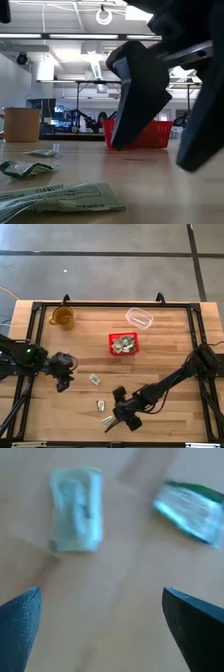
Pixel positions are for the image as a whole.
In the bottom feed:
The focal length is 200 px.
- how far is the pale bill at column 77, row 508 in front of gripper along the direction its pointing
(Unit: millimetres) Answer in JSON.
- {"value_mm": 49}
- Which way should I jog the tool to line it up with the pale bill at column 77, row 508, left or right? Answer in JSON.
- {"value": "left"}
